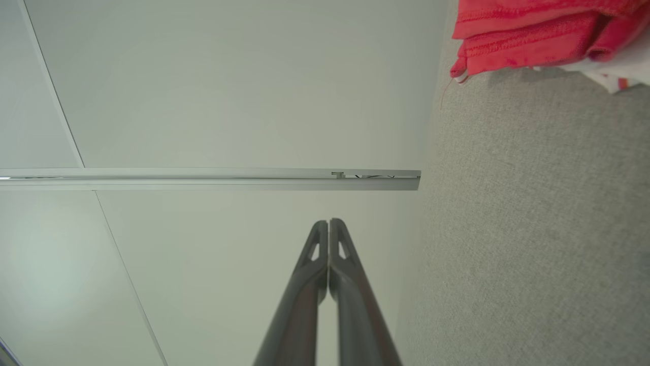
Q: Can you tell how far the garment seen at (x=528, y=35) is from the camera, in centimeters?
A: Roughly 13.2 cm from the viewpoint.
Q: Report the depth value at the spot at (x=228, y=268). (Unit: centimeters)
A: Estimated at 80.9 cm.
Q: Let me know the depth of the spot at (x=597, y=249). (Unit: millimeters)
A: Estimated at 122 mm.
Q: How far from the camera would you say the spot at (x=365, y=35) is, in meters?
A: That's 0.582 m.
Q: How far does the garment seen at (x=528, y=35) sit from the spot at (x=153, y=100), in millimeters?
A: Best guess: 722 mm.
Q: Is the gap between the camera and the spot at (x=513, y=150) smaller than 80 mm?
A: No.
